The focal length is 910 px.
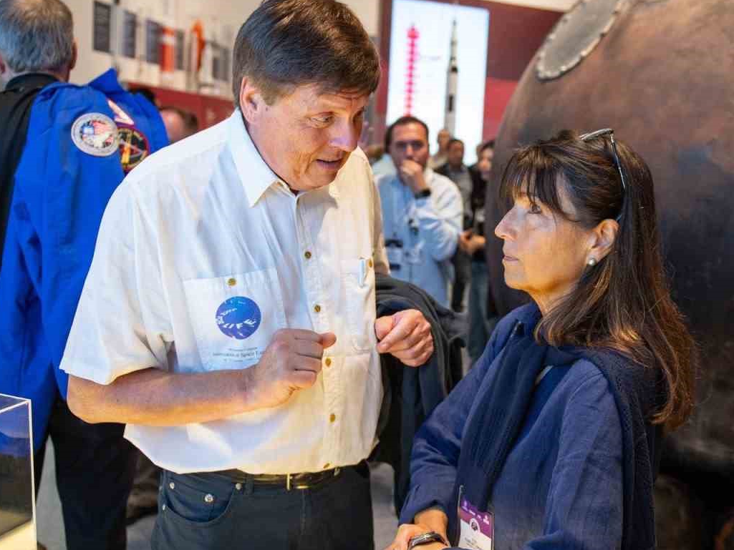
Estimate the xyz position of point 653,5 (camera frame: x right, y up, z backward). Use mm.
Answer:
(919, 868, -2826)

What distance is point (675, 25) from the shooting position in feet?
8.81

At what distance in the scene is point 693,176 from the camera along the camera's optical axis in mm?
2478

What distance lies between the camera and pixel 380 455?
193cm

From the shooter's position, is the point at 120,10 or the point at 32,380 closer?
the point at 32,380

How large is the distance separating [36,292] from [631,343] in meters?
1.70

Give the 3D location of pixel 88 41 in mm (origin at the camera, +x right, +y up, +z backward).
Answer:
(-1728, 1457, -5793)

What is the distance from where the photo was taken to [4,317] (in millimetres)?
2447

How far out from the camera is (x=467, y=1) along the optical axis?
8865 millimetres

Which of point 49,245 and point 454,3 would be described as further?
point 454,3

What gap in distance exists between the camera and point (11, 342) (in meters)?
2.46

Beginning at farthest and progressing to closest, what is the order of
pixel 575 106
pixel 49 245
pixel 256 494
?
pixel 575 106, pixel 49 245, pixel 256 494

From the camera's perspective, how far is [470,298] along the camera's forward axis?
616cm

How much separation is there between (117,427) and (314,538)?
1.03m

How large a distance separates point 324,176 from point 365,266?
226mm

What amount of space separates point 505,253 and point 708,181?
1.25 metres

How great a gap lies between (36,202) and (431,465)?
132cm

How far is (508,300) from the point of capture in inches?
128

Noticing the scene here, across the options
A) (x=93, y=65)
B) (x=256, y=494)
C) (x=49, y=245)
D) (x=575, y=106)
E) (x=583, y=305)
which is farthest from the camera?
(x=93, y=65)

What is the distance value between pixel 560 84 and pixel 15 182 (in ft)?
5.65

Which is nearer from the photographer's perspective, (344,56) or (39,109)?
(344,56)

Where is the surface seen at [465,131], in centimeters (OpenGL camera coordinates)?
(100, 146, -916)

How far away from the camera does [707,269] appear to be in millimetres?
2466
